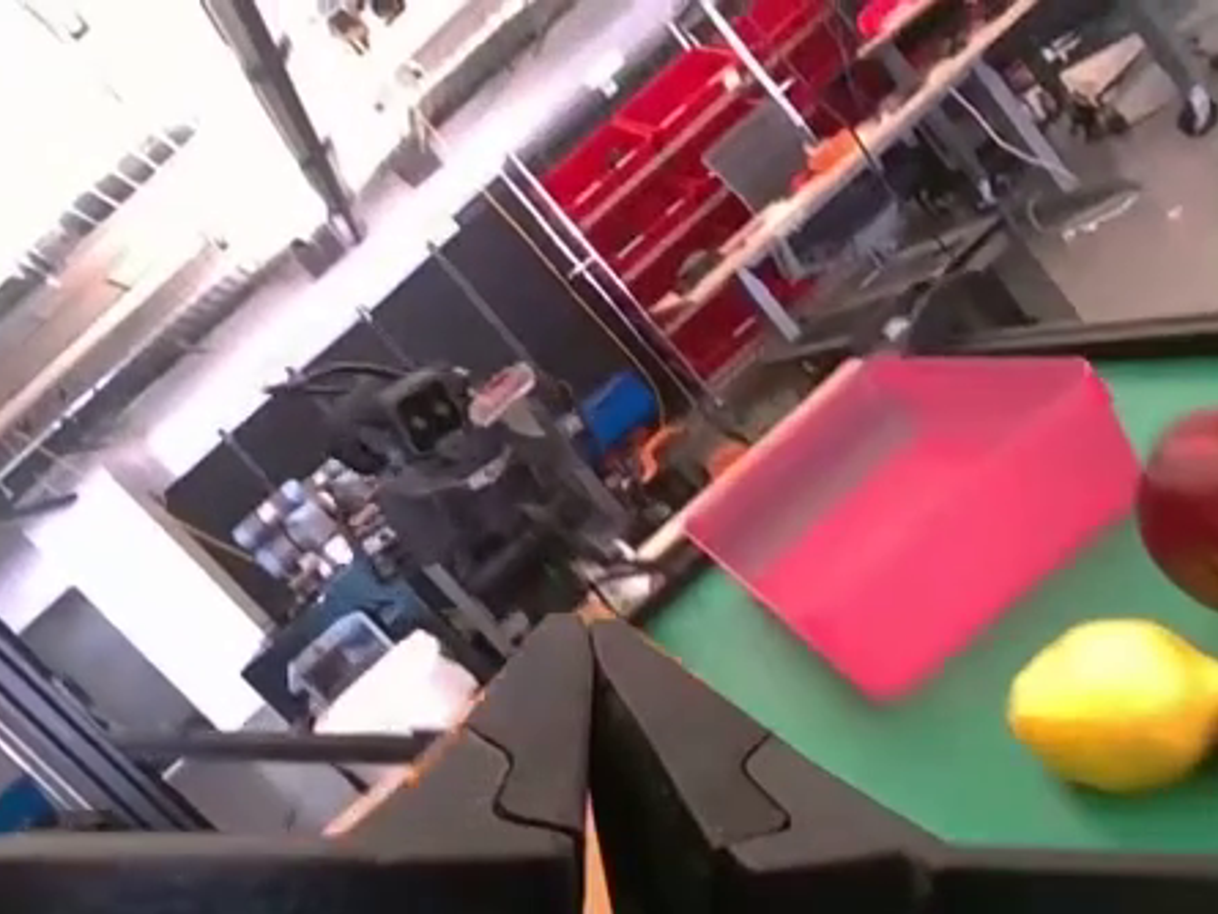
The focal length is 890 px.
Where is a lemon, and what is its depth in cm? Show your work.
Pixel: (1123, 699)
Edges: (1077, 781), (1159, 627)
Size in the image = √((1159 − 1077)² + (781 − 627)²) = 174 px
Real size ≈ 5.9 cm
Distance = focal length × real size ÷ size in the image = 890 × 5.9 ÷ 174 = 30.2 cm
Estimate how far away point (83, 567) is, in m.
4.67
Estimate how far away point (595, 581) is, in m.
0.78
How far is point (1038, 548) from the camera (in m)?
0.41
